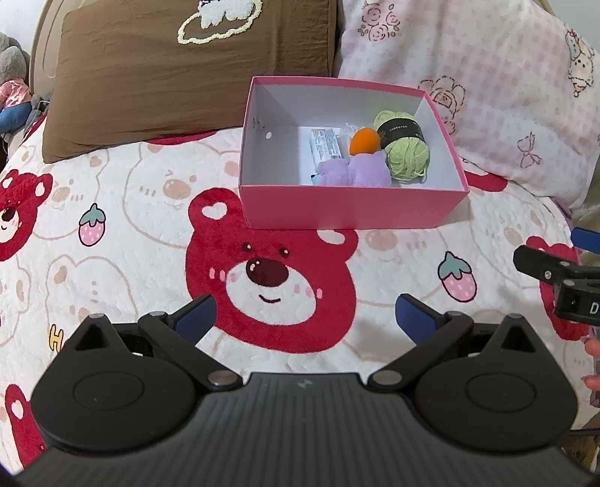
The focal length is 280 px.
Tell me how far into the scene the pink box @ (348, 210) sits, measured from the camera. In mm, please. about 342 millimeters
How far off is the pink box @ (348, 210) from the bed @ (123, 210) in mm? about 347 millimeters
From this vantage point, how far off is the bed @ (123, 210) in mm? about 382 millimeters
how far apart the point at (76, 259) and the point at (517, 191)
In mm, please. about 813 millimeters
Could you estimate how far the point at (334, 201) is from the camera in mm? about 320 millimeters
